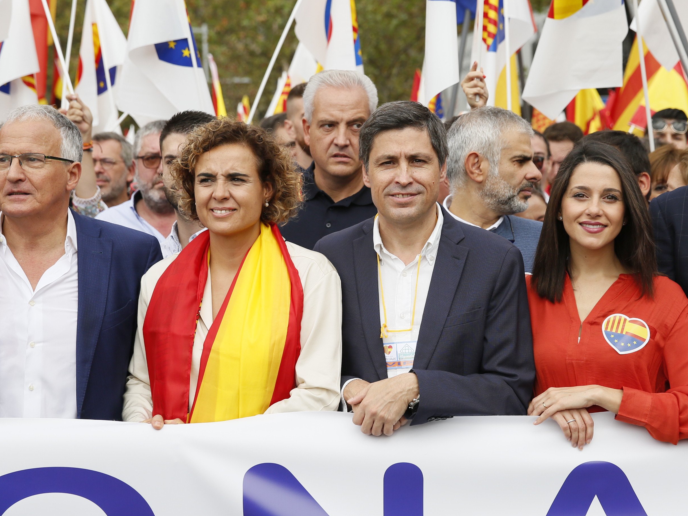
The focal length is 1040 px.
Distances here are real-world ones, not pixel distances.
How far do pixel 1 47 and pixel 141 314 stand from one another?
17.1 feet

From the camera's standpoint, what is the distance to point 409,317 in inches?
137

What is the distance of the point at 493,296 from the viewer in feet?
11.2

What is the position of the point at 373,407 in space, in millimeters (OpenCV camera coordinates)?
(91, 460, 3198)

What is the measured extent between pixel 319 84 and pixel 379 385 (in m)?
2.17

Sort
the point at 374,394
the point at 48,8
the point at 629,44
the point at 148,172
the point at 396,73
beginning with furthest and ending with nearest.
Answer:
the point at 396,73 → the point at 629,44 → the point at 48,8 → the point at 148,172 → the point at 374,394

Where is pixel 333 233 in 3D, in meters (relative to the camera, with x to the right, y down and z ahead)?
(-0.04, -0.10, 4.11)

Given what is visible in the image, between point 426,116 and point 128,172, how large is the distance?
15.3 ft

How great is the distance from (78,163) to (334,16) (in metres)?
4.49

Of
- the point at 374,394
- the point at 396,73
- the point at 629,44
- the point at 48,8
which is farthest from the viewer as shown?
the point at 396,73

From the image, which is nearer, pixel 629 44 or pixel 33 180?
pixel 33 180

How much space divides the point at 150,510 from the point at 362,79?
96.7 inches

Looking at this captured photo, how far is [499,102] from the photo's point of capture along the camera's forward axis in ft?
30.0

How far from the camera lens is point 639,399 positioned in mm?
3217

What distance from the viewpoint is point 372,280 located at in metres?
3.51

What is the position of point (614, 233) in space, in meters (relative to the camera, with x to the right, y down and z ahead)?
(0.93, -0.08, 3.52)

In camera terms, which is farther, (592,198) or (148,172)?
(148,172)

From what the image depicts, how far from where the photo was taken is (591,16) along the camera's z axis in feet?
21.9

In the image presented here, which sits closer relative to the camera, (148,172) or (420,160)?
(420,160)

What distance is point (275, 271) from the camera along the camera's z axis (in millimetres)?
3491

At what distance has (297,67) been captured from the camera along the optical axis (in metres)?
10.8

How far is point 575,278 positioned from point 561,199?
0.28m

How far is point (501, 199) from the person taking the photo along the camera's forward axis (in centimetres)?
459
